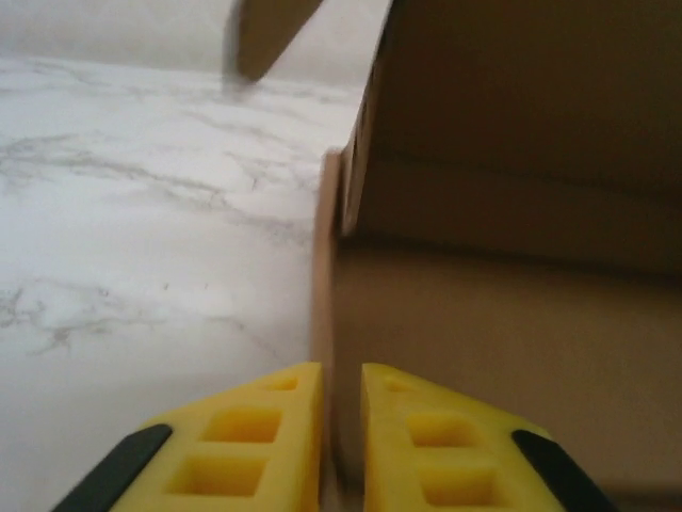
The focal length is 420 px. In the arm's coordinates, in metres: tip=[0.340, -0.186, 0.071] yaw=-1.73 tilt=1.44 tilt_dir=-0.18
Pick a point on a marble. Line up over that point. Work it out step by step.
Marble: at (160, 189)
Going straight down, the gripper lands at: (314, 499)
Error right in the picture ≈ -0.107 m
Error up in the picture ≈ 0.169 m
Picture right, in the arm's axes = (cos(yaw), sin(yaw)) = (cos(-1.73), sin(-1.73)) = (-0.159, -0.987)
Picture up, in the arm's axes = (-sin(yaw), cos(yaw)) = (0.987, -0.159)
Move = error right · picture right + error up · picture up = -0.107 · (-0.159, -0.987) + 0.169 · (0.987, -0.159) = (0.184, 0.079) m
Goal = tip + move = (0.340, -0.186) + (0.184, 0.079) = (0.524, -0.107) m
Distance to move = √(0.184² + 0.079²) = 0.200 m
Lined up before the move (within 0.02 m)? 0.200 ≥ 0.02, so no
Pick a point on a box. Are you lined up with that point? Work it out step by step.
Box: at (498, 256)
Going straight down, the gripper lands at: (314, 499)
Error right in the picture ≈ 0.083 m
Error up in the picture ≈ 0.110 m
Picture right, in the arm's axes = (cos(yaw), sin(yaw)) = (cos(-1.73), sin(-1.73)) = (-0.159, -0.987)
Picture up, in the arm's axes = (-sin(yaw), cos(yaw)) = (0.987, -0.159)
Move = error right · picture right + error up · picture up = 0.083 · (-0.159, -0.987) + 0.110 · (0.987, -0.159) = (0.095, -0.099) m
Goal = tip + move = (0.340, -0.186) + (0.095, -0.099) = (0.435, -0.285) m
Distance to move = √(0.095² + (-0.099)²) = 0.137 m
Lined up (within 0.02 m)? 0.137 ≥ 0.02, so no
